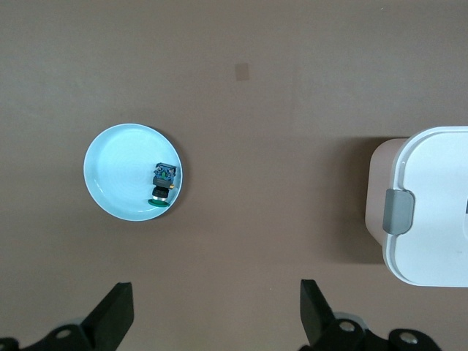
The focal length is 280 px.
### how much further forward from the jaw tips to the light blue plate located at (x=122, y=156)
approximately 38.1 centimeters

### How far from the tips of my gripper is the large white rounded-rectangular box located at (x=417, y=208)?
approximately 34.5 centimeters

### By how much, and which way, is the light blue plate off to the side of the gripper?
left by 20.7 centimeters

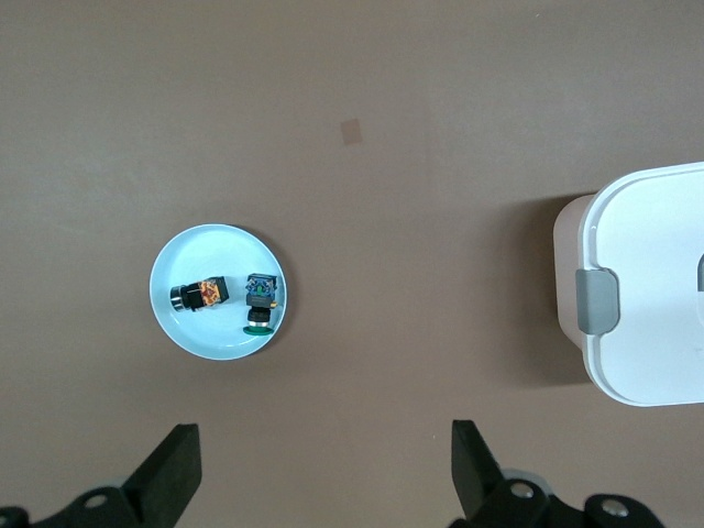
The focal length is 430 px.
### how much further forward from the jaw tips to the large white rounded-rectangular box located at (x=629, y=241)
approximately 23.8 centimeters

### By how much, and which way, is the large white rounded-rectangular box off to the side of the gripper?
right by 26.6 centimeters

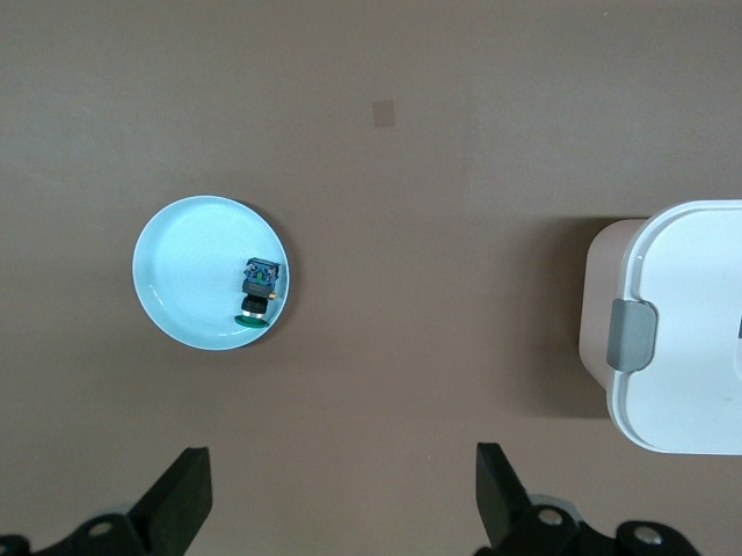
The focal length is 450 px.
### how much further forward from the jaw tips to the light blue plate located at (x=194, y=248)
approximately 38.2 centimeters

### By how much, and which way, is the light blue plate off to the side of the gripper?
left by 20.7 centimeters

